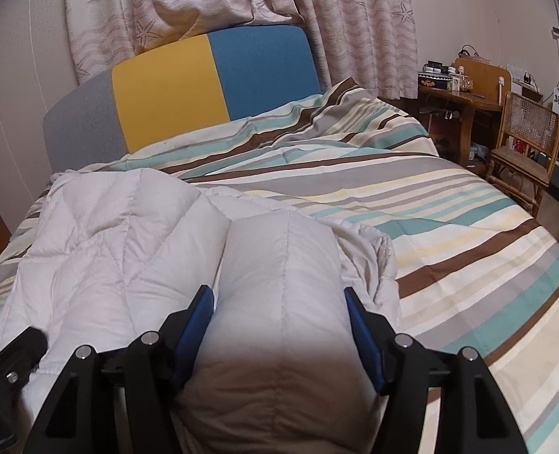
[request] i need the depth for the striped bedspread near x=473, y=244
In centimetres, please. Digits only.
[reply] 17.6
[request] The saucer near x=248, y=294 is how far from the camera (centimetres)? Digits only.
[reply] Not in the image.
